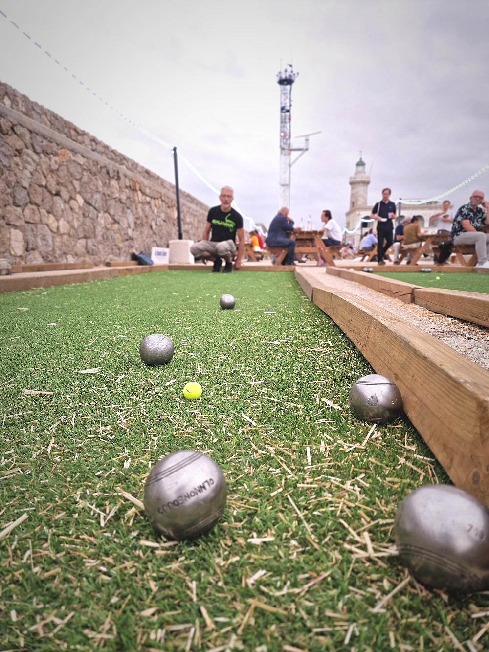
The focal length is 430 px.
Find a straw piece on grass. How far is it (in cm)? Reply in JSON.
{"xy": [299, 514], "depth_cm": 36.4}
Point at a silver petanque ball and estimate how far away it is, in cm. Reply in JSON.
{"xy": [185, 495], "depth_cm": 34.9}
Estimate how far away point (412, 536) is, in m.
0.33
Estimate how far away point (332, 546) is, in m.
0.35
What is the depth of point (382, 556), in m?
0.34
